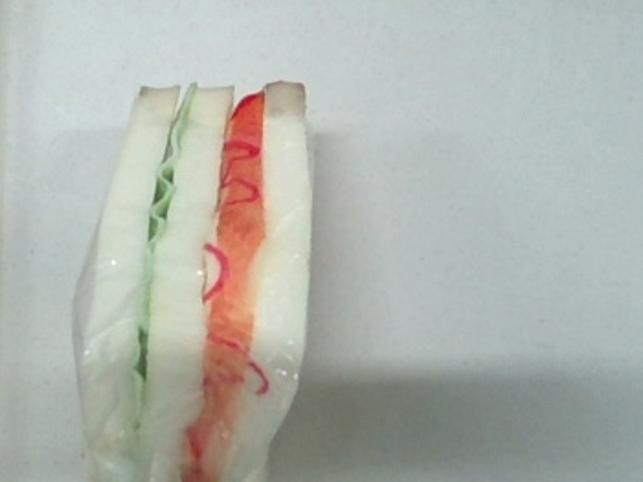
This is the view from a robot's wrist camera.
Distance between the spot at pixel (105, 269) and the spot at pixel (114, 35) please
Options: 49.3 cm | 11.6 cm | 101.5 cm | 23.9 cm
11.6 cm

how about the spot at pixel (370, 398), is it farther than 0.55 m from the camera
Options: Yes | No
No

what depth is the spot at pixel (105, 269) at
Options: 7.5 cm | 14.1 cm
14.1 cm

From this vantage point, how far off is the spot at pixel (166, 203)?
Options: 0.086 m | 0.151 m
0.151 m

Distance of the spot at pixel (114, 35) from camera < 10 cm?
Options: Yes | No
No

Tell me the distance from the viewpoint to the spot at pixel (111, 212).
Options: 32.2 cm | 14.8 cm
14.8 cm

